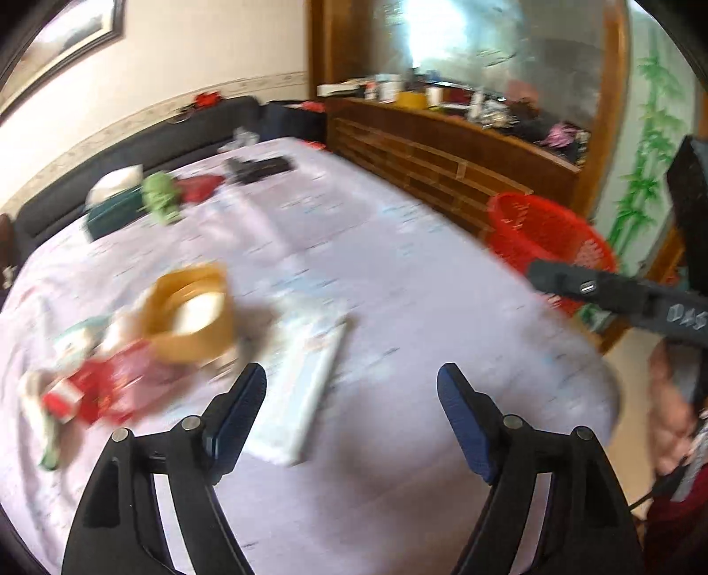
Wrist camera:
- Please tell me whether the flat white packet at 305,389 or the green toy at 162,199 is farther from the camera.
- It's the green toy.
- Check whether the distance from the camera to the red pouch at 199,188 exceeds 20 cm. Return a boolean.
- True
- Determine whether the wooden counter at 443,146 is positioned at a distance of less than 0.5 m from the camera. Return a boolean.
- False
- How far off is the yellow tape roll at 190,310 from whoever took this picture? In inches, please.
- About 7.0 in from the camera.
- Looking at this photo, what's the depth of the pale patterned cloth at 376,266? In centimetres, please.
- Roughly 27.5 cm from the viewpoint.
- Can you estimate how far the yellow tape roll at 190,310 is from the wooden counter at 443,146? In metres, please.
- Close to 0.753 m.
